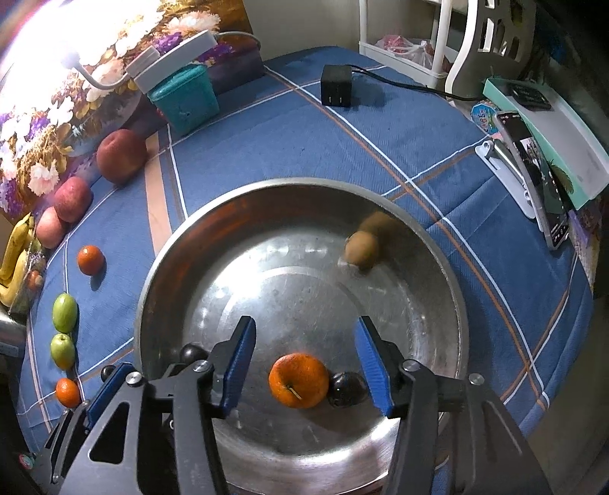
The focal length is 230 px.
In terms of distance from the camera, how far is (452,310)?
4.84 inches

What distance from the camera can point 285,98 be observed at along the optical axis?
25.9cm

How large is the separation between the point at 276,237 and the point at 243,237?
0.086 feet

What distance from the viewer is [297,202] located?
17.1 cm

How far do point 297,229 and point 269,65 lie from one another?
0.366m

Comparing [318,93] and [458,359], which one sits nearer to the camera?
[458,359]

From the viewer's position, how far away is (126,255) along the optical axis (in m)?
0.199

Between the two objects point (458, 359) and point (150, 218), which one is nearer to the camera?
point (458, 359)

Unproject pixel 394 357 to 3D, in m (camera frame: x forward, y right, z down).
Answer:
(0.081, 0.036, 0.037)

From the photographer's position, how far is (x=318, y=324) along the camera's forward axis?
160mm

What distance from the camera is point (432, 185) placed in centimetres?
18.9

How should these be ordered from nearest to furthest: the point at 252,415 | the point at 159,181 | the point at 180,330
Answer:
the point at 252,415 → the point at 180,330 → the point at 159,181

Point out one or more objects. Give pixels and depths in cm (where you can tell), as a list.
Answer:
- bowl (305,183): 16.3 cm
- dark plum (347,388): 12.4 cm
- brown fruit (362,248): 16.0 cm
- orange (299,380): 12.1 cm
- phone (537,183)

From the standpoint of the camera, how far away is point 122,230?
8.35 inches

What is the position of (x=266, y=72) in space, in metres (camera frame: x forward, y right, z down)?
(0.302, -0.064, -0.327)

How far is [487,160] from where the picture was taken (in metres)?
0.195

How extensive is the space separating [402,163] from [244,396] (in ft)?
0.810
